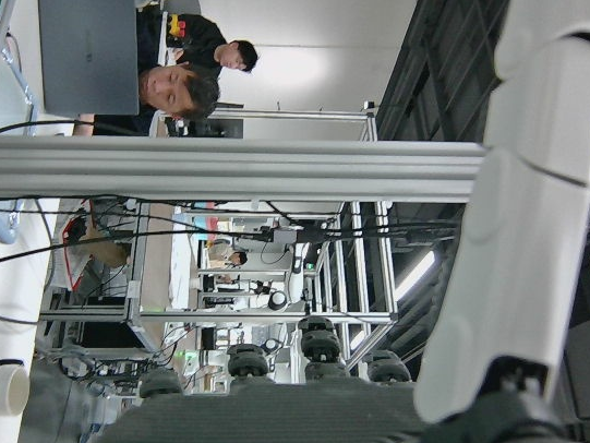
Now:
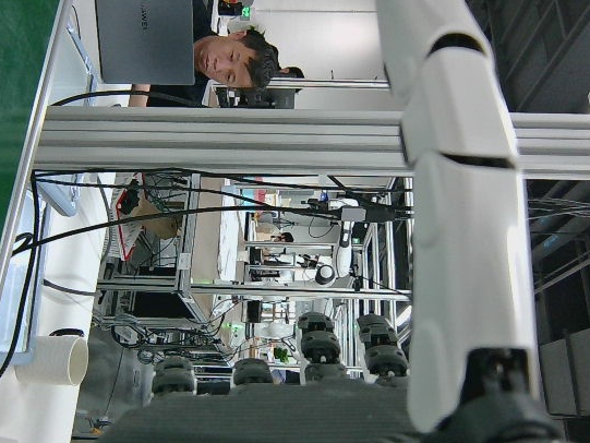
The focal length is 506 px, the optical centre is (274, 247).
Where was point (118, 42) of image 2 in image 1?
[61, 72]
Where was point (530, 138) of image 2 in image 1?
[438, 164]
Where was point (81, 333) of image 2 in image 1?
[21, 363]
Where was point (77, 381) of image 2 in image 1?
[18, 412]
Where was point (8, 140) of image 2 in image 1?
out of view
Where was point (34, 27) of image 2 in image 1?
out of view
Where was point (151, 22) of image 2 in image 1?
[94, 53]
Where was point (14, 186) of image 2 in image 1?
out of view
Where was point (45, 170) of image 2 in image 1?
out of view
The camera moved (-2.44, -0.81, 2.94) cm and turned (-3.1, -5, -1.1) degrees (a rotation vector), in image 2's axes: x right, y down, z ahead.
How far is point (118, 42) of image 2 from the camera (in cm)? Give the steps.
Match in image 1: (61, 72)
Lens distortion: small
Without the rotation = (61, 72) rotated by (3.1, 5, 1.1) degrees = (111, 43)
Parallax in x = 111 - 118 = -7 px, too small to triangulate
Depth ≈ 118.8 cm
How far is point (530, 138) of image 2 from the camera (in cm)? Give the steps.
Match in image 1: (438, 164)
Lens distortion: small
Without the rotation = (438, 164) rotated by (3.1, 5, 1.1) degrees = (492, 136)
Parallax in x = 492 - 530 = -38 px
Pixels from centre = 492 - 274 = 218 px
Depth = (focal length · move right - pixels from centre · move ahead) / parallax = (506 · (-2.44) - 218 · 2.94) / (-38) = (-1234.64 - 640.92) / (-38) = -1875.56 / (-38) = 49.4 cm
